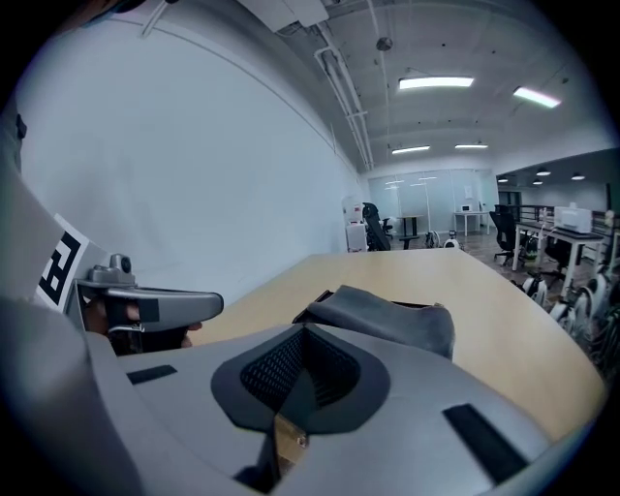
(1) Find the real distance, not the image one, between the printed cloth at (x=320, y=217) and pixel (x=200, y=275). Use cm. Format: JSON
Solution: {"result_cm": null}
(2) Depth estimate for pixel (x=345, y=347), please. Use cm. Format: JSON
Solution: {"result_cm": 6.8}
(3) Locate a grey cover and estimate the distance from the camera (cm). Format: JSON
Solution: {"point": [387, 315], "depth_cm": 22.4}
